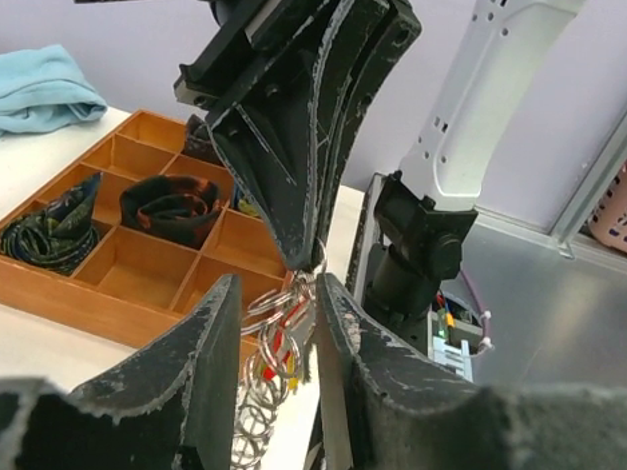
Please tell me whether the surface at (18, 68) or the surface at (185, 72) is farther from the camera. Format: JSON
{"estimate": "surface at (18, 68)"}
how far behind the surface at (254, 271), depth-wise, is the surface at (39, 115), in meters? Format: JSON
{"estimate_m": 0.167}
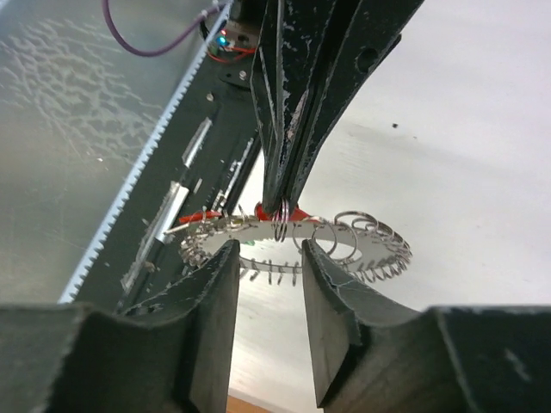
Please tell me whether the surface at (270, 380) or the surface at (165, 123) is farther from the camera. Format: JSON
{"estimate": "surface at (165, 123)"}
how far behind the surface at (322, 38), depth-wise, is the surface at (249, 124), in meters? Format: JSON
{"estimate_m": 0.312}
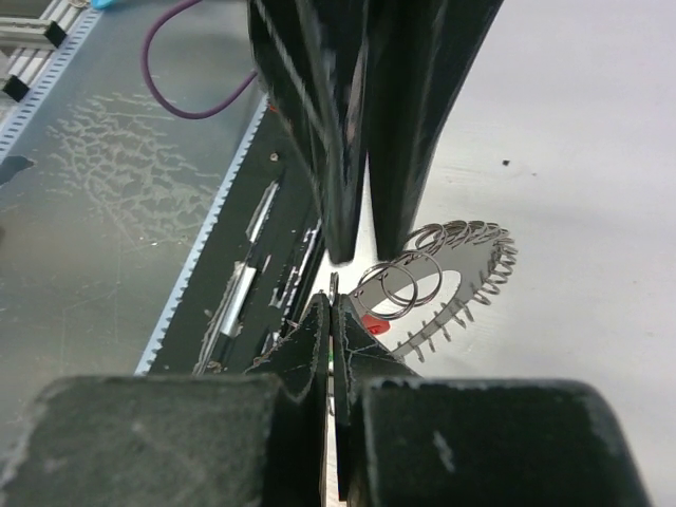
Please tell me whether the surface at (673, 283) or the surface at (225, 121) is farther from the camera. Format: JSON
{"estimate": "surface at (225, 121)"}
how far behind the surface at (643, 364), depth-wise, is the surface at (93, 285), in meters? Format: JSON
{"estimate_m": 0.125}
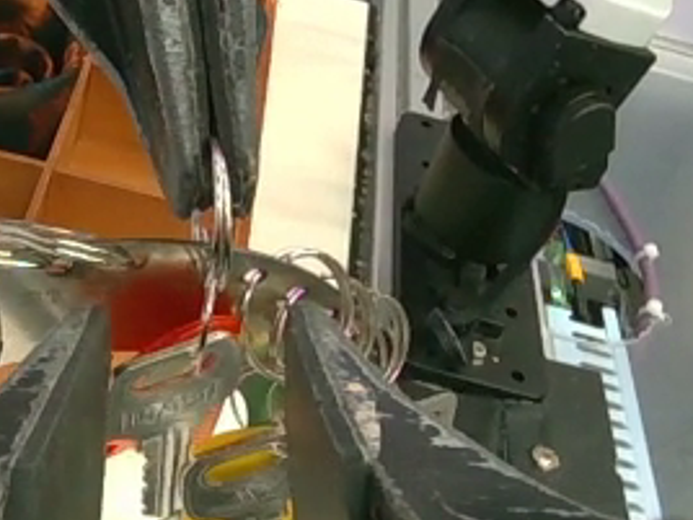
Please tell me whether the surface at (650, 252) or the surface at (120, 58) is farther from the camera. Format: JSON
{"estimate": "surface at (650, 252)"}
